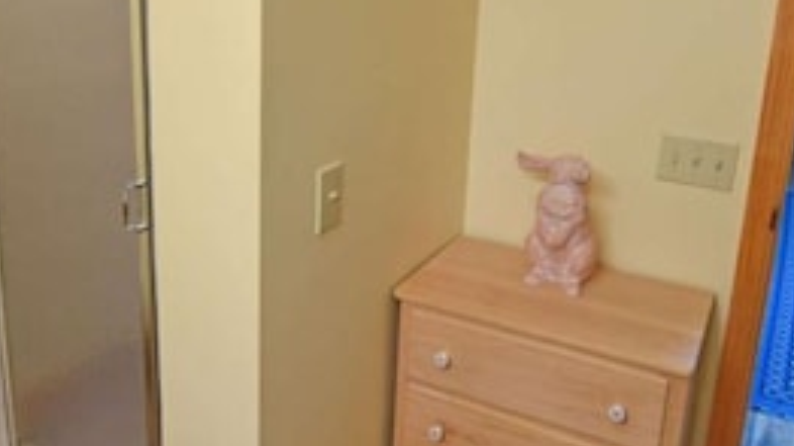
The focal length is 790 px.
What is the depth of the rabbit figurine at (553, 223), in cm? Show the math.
Endpoints: (559, 155), (570, 294)
Actual size ≈ 32.4 cm
Size in pixels = √((570 − 559)² + (294 − 155)²) = 139 px
Depth = focal length × actual size ÷ size in pixels = 790 × 32.4 ÷ 139 = 184.1 cm
